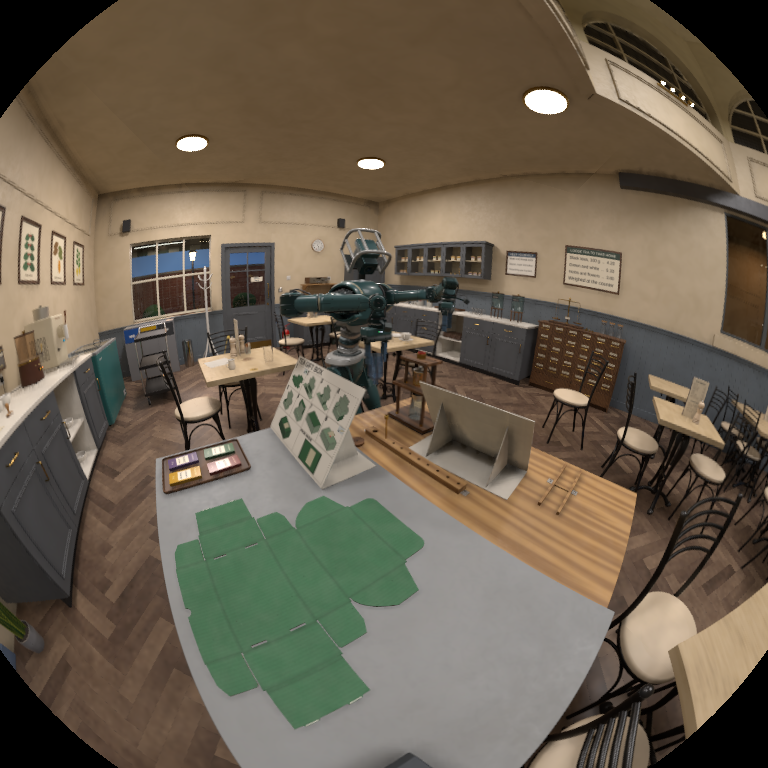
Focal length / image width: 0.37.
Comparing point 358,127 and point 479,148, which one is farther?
point 479,148

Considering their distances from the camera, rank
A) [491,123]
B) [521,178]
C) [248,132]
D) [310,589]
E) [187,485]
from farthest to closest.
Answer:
[521,178] > [248,132] > [491,123] > [187,485] > [310,589]

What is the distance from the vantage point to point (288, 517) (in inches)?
24.27

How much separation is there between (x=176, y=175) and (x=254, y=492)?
532.9cm

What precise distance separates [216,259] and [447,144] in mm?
4339

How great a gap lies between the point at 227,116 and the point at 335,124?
4.355ft

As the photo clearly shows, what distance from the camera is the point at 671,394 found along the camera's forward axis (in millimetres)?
1663

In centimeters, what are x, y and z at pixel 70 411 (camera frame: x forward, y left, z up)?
(134.5, 275.4, -24.2)

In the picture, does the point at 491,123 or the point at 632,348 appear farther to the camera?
the point at 632,348

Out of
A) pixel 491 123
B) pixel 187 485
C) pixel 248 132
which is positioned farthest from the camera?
pixel 248 132

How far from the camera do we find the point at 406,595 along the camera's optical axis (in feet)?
1.422

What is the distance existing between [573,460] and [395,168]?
4986 mm

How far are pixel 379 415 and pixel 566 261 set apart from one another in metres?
3.909

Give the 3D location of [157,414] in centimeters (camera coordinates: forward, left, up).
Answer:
(253.9, 265.3, -35.7)

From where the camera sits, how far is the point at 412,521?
2.071 feet

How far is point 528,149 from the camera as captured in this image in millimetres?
2476

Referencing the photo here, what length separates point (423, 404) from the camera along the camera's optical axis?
1127 millimetres

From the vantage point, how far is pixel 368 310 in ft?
4.273

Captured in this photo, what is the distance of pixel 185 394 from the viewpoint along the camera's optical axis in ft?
10.236

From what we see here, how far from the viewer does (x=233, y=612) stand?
0.348 meters

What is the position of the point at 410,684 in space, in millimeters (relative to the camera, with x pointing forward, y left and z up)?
(259, -42, -474)

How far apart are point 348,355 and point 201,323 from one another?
14.738 feet
